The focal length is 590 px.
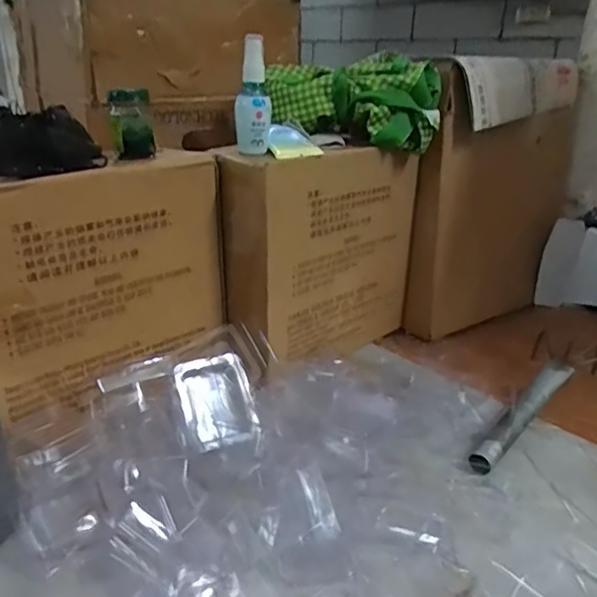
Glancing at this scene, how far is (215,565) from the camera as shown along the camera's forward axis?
0.459 m

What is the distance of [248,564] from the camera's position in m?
0.457

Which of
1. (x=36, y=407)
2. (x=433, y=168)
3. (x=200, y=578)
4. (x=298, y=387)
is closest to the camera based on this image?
(x=200, y=578)

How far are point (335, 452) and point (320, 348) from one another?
204mm

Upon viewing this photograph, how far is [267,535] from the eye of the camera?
467mm

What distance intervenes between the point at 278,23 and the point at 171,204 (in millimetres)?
416

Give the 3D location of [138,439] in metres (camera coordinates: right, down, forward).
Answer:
(-0.162, 0.144, 0.600)

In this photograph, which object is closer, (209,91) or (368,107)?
(368,107)

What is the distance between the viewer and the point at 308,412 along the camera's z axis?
61.1 centimetres

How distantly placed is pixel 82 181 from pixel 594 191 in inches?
32.77

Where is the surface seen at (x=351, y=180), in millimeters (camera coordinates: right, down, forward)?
(64, -142, 707)

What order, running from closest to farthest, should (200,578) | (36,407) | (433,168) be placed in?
(200,578), (36,407), (433,168)

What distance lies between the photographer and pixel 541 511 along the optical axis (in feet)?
1.746

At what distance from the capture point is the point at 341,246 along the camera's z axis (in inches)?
28.80

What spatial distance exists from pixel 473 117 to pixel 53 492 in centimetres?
64.1

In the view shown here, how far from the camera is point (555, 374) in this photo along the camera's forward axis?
688mm

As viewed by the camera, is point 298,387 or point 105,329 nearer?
point 105,329

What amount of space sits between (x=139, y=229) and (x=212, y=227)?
93mm

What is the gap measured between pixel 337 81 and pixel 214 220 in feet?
0.791

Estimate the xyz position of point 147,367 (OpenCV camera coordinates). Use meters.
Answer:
(-0.153, 0.070, 0.597)

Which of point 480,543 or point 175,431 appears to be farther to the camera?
point 175,431

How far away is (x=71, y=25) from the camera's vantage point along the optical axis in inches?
30.48

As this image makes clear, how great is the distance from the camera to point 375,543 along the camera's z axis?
48.3 cm
